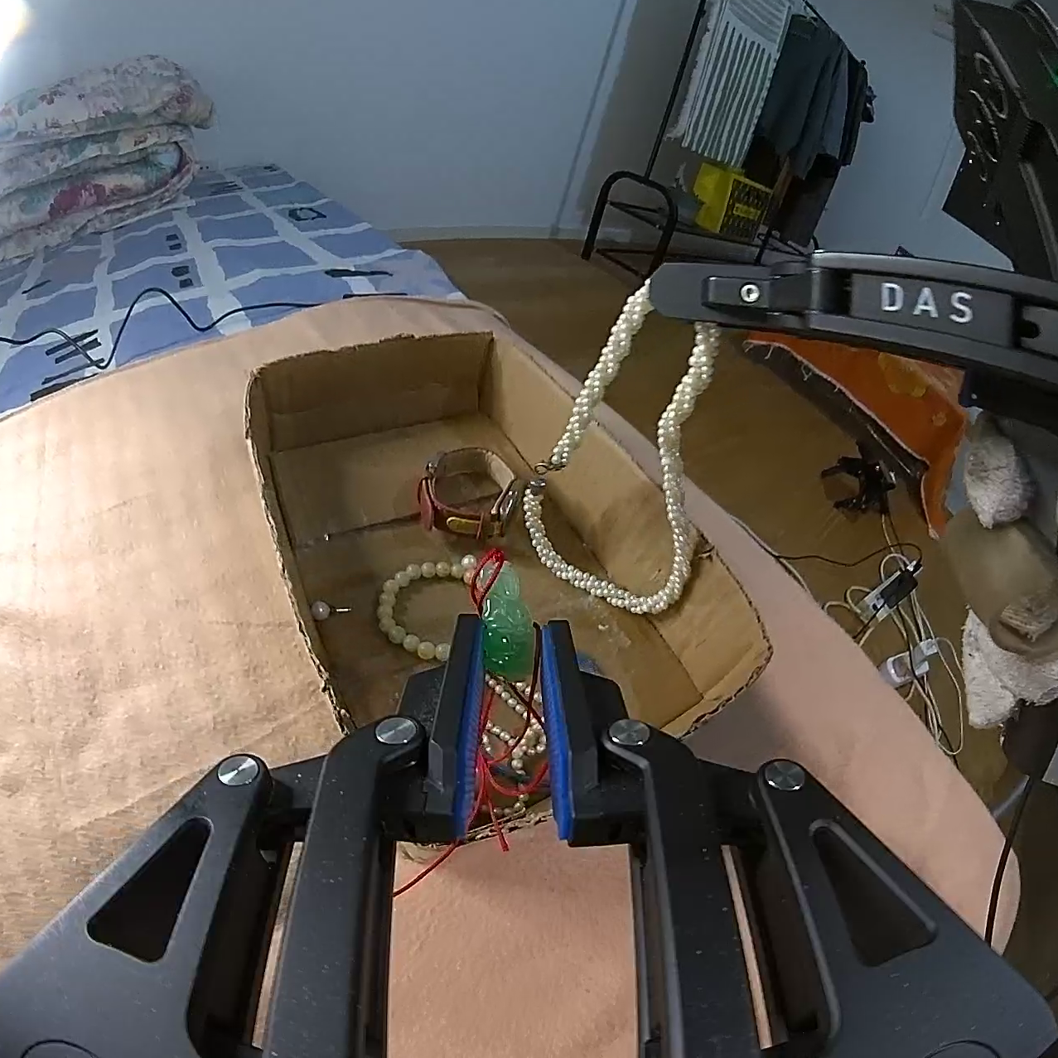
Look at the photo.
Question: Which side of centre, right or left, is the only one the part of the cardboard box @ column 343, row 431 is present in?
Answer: Left

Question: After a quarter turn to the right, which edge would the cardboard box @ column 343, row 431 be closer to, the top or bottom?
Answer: Top

